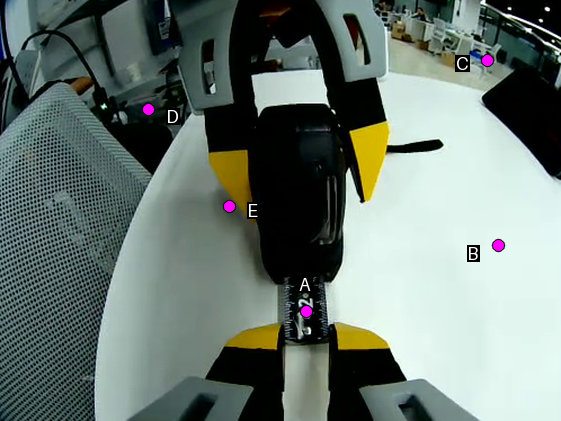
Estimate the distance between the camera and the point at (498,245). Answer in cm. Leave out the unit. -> 13.3
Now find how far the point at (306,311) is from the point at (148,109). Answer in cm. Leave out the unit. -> 185.3
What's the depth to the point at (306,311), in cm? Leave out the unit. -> 12.0
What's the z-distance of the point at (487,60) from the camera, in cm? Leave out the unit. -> 215.8
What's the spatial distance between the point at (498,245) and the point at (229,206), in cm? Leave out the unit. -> 23.2
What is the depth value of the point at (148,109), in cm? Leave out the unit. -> 146.0
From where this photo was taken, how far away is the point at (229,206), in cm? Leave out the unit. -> 19.8
